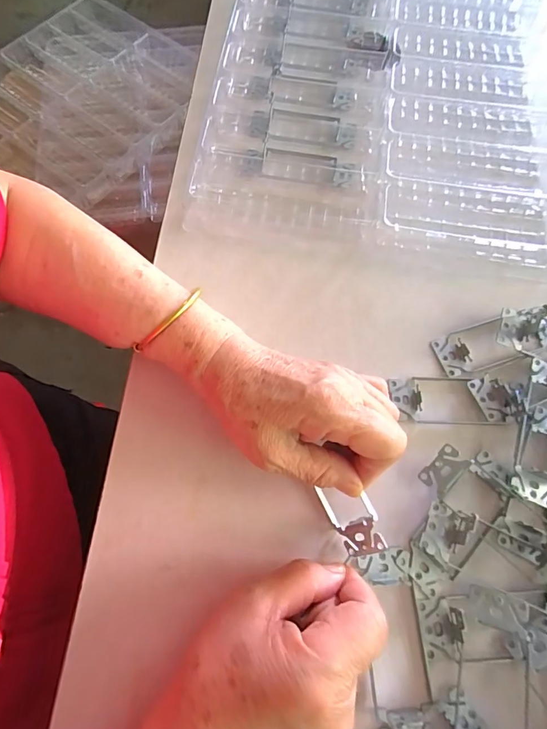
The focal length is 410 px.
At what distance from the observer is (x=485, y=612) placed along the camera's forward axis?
10.95 inches

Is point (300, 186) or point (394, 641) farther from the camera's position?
point (300, 186)

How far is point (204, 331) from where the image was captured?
10.70 inches

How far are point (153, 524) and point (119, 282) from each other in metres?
0.171

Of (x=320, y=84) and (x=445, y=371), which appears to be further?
(x=320, y=84)

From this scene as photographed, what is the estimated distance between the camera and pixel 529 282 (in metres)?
0.363

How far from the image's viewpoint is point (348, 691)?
0.207 m

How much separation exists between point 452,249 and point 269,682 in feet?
1.123

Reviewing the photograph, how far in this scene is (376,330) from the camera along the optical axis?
1.133ft

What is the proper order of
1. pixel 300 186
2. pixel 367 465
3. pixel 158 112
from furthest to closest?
pixel 158 112, pixel 300 186, pixel 367 465

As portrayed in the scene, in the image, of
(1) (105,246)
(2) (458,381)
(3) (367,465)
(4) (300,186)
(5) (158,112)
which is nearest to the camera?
(3) (367,465)

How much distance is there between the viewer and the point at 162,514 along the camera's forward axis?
0.961 ft

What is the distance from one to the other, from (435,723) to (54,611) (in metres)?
0.274

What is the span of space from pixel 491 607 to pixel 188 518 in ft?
0.676

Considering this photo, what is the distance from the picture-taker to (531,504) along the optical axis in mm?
302

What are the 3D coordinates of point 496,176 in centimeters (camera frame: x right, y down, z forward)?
(21.1, -18.1, 38.9)

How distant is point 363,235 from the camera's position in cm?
36.5

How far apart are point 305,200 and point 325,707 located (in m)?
0.361

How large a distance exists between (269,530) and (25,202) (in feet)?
0.983

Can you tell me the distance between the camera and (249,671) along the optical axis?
0.208 meters

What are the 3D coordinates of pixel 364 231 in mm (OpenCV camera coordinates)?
(81, -121, 365)

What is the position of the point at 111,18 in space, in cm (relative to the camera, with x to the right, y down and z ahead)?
(-29.3, -62.8, 69.5)

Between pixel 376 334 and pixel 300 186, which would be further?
pixel 300 186
